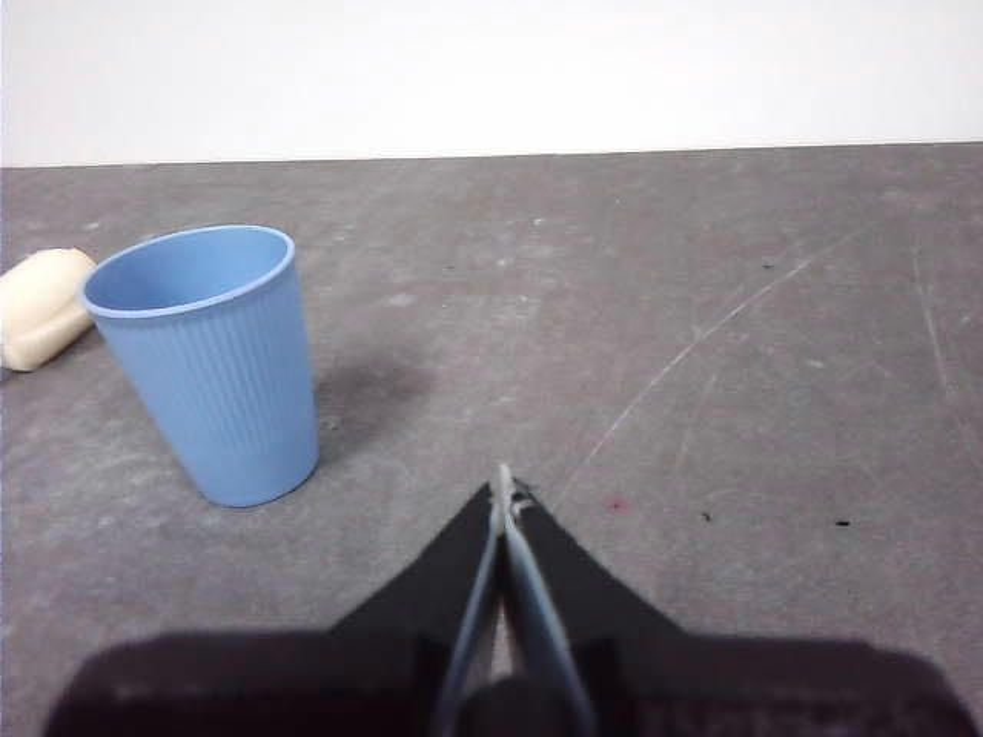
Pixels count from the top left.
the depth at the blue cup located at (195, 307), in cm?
It's about 23.3 cm away.
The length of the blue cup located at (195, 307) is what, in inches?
Approximately 4.6 in.
